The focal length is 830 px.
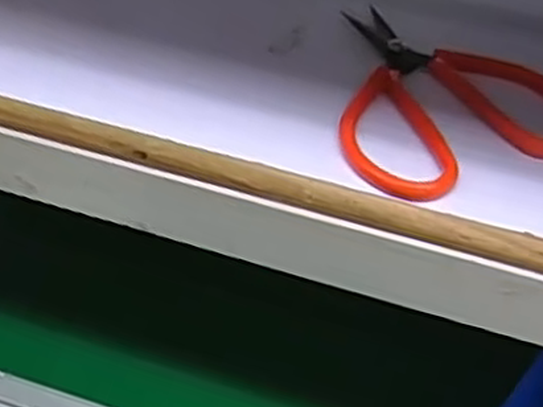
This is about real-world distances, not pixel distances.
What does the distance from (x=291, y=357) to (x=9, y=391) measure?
268mm

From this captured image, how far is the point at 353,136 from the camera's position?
334 millimetres

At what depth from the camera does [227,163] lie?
1.089ft

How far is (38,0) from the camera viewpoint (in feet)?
1.871

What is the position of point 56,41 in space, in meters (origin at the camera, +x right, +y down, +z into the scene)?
(-0.143, -0.108, 0.583)

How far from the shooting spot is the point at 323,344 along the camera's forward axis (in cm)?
72.1

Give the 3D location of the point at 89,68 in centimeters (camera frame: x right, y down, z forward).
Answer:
(-12.3, -9.2, 59.3)

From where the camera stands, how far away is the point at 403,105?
0.348 m

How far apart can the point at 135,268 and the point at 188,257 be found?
4.5 cm

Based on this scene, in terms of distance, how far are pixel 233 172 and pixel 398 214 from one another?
2.66 inches

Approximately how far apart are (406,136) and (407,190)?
3.0 cm

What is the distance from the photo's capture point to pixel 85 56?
1.942 ft

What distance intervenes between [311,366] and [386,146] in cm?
42.7

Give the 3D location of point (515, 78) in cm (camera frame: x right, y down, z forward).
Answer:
(10.7, -5.4, 35.6)

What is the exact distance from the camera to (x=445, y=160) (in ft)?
1.055

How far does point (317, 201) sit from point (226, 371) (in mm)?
443

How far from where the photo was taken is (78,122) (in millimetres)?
352

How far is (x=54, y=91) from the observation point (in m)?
0.590
